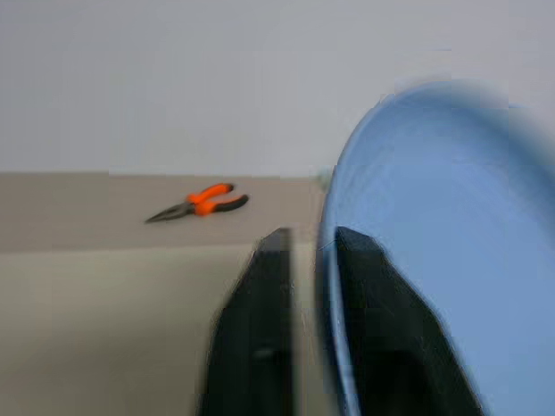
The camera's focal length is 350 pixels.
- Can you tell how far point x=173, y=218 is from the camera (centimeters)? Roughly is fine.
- 49 centimeters
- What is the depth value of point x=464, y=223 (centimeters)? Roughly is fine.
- 16 centimeters
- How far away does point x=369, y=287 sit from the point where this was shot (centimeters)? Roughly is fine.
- 7 centimeters
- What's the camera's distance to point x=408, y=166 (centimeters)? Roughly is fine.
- 15 centimeters
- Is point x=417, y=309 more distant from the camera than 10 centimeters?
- No
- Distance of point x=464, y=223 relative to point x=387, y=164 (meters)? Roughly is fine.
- 0.06 meters
